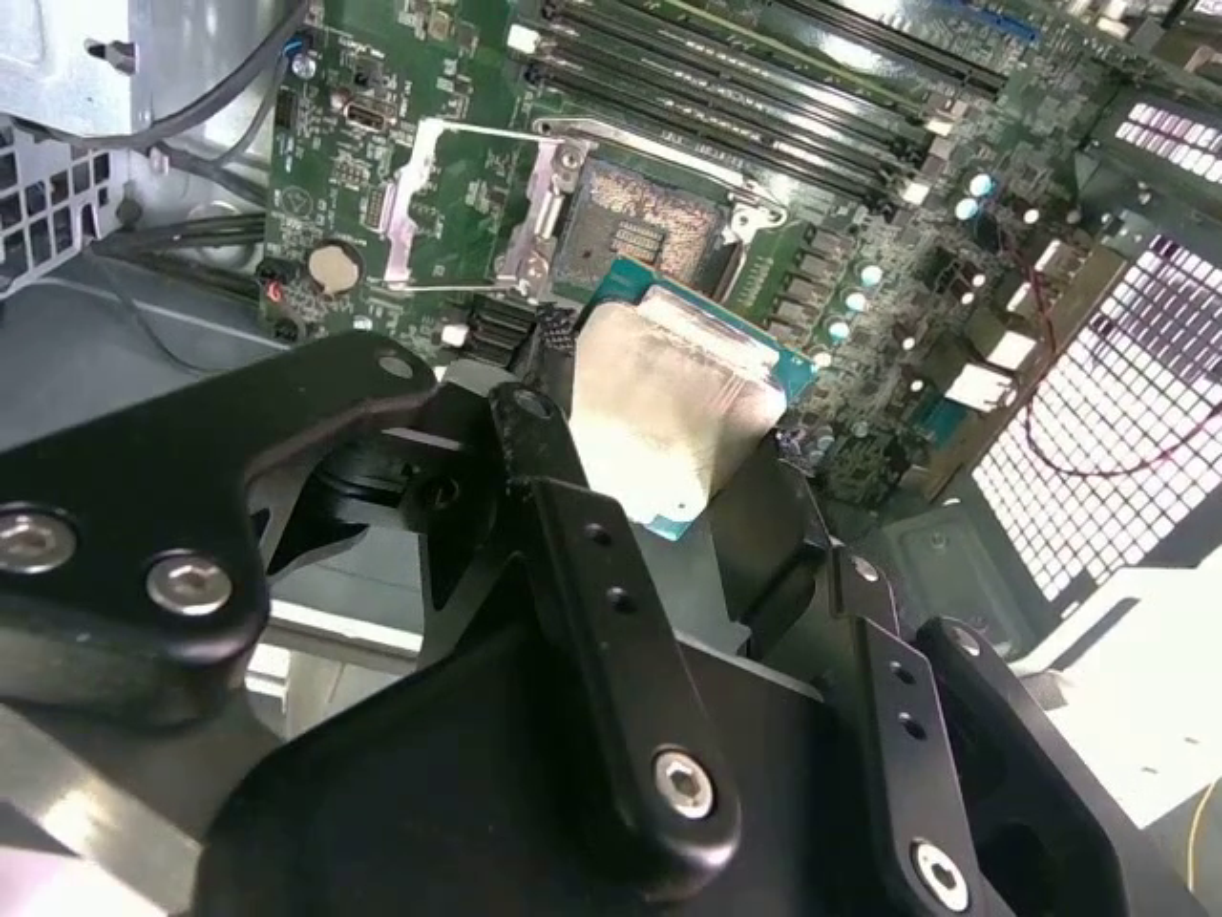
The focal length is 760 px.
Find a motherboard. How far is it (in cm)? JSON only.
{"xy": [854, 172], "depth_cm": 28.3}
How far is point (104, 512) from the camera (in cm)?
6.2
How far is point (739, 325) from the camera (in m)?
0.140
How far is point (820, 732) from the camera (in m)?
0.085
